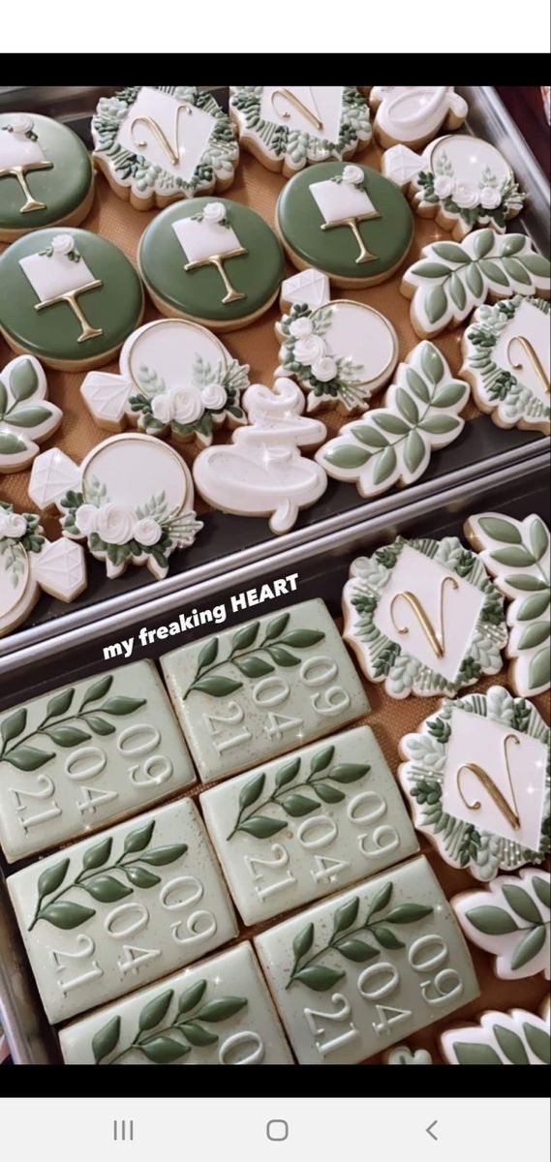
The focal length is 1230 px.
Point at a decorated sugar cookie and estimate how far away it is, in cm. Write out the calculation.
Pixel: (121, 501)
Opposite edges: (33, 469), (200, 529)
Size in the image = √((200 - 33)² + (529 - 469)²) = 177 px
Physical size ≈ 8.8 cm
Distance = focal length × physical size / size in the image = 1230 × 8.8 / 177 = 61.2 cm
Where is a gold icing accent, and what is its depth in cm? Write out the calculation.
Pixel: (492, 786)
Opposite edges: (476, 762), (512, 830)
Size in the image = √((512 - 476)² + (830 - 762)²) = 77 px
Physical size ≈ 3.6 cm
Distance = focal length × physical size / size in the image = 1230 × 3.6 / 77 = 57.5 cm
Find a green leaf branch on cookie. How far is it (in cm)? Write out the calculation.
Pixel: (102, 877)
Opposite edges: (28, 928), (186, 843)
Size in the image = √((186 - 28)² + (928 - 843)²) = 179 px
Physical size ≈ 8.0 cm
Distance = focal length × physical size / size in the image = 1230 × 8.0 / 179 = 55.0 cm
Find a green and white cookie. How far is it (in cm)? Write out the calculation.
Pixel: (423, 617)
Opposite edges: (352, 565), (498, 672)
Size in the image = √((498 - 352)² + (672 - 565)²) = 181 px
Physical size ≈ 9.0 cm
Distance = focal length × physical size / size in the image = 1230 × 9.0 / 181 = 61.2 cm
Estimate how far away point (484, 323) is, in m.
0.66
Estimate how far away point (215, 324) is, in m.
0.64
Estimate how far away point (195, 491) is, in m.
0.62
